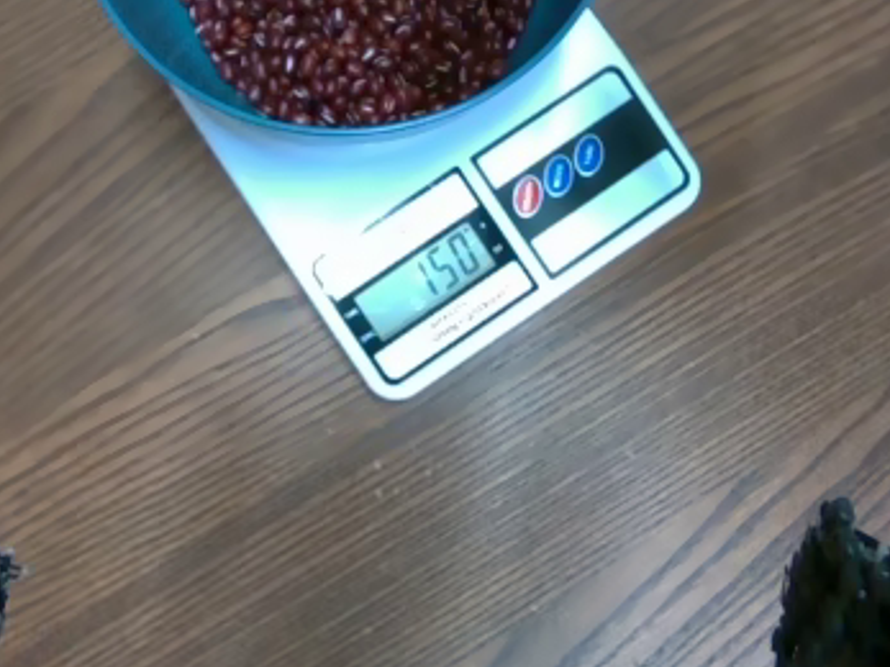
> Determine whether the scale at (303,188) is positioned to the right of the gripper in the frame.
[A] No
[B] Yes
A
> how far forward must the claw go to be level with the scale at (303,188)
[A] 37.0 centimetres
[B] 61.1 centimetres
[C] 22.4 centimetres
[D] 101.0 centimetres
C
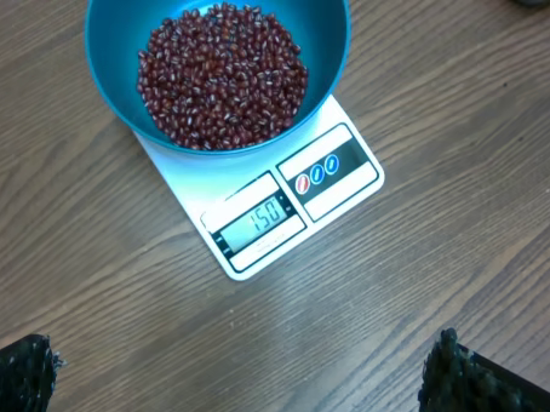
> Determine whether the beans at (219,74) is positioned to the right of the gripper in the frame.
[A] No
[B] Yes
A
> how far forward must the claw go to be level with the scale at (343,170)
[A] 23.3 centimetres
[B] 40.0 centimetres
A
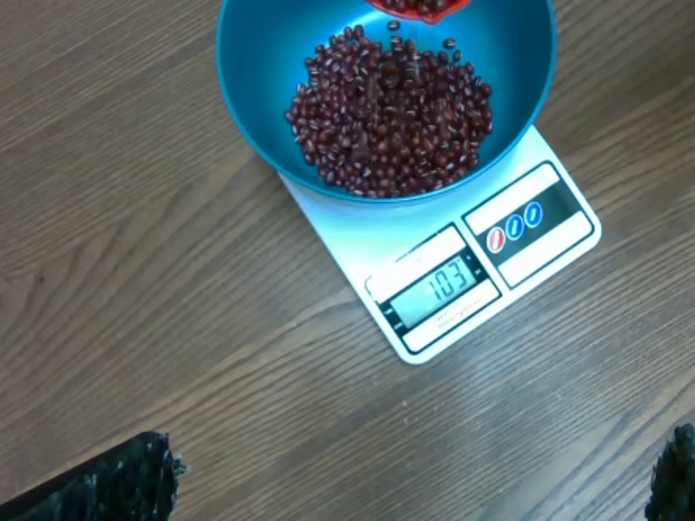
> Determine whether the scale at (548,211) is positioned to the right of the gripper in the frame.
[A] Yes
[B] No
A
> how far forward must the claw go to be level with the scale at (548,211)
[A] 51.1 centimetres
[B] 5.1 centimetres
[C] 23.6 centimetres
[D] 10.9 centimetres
C
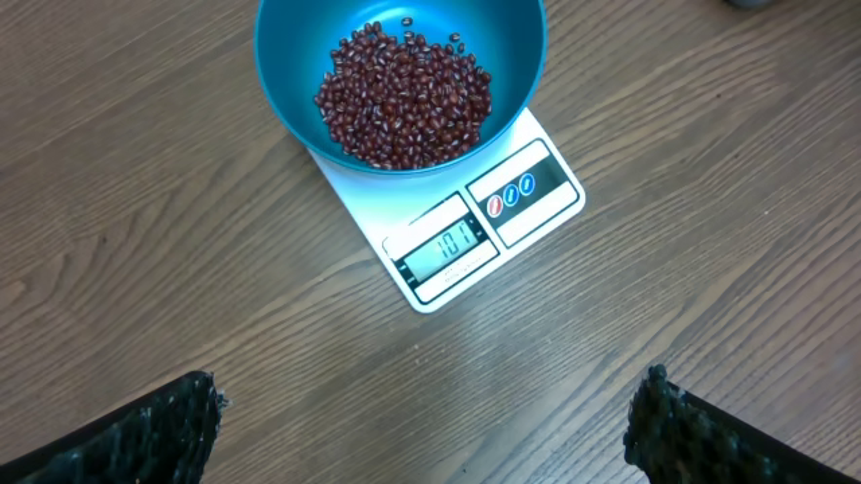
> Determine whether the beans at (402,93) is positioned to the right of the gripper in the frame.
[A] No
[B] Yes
A
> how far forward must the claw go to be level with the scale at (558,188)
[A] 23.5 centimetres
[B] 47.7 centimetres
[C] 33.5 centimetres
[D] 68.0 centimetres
A
